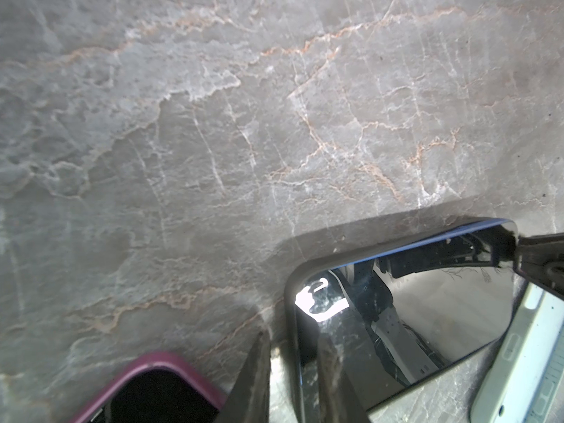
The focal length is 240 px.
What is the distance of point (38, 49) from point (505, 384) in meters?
0.273

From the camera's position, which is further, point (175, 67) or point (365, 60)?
point (365, 60)

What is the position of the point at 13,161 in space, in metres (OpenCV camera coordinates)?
(-0.078, -0.014, 0.073)

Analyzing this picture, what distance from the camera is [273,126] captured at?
0.323 ft

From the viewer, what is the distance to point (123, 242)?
0.083 m

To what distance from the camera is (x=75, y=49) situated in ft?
0.249

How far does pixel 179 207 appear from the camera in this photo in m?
0.088

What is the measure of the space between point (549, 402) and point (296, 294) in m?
0.249

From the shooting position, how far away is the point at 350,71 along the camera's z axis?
0.361ft

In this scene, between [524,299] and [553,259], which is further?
[524,299]

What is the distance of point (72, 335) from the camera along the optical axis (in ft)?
0.259

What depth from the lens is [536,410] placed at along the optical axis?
0.176 m

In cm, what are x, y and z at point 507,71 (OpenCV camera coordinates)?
(15.5, -9.0, 15.3)

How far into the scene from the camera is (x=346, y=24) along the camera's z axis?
0.355 feet

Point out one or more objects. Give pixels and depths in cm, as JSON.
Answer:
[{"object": "grey phone case", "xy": [288, 296], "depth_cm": 9.8}, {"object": "purple phone", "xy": [157, 396], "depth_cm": 7.8}]

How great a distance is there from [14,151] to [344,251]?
0.120 meters

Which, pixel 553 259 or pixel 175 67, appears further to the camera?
pixel 553 259

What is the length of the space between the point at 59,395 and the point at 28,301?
3.0 centimetres
